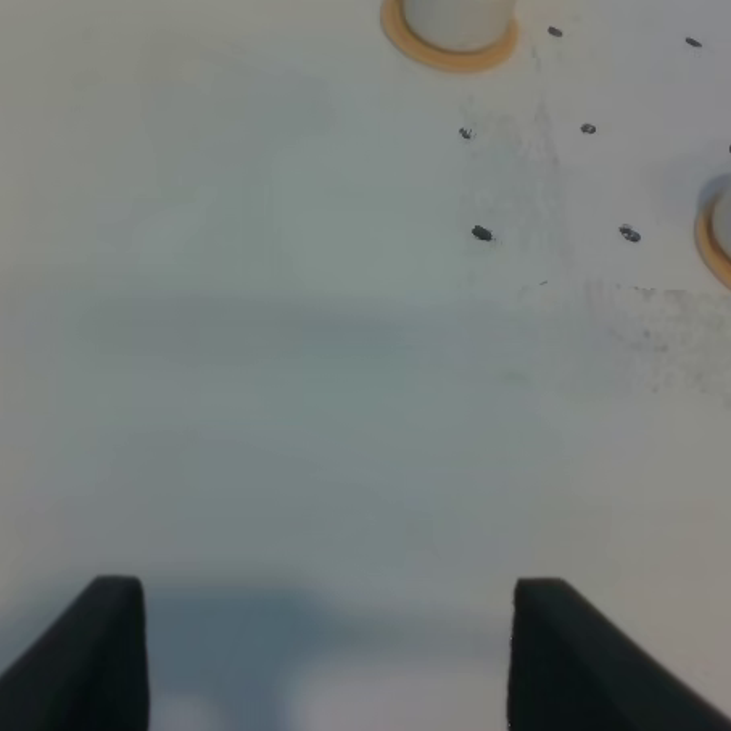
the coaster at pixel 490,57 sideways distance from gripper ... right by 8.7 cm
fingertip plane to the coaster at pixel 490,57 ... 40.2 cm
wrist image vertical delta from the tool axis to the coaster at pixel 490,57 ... up by 2.9 cm
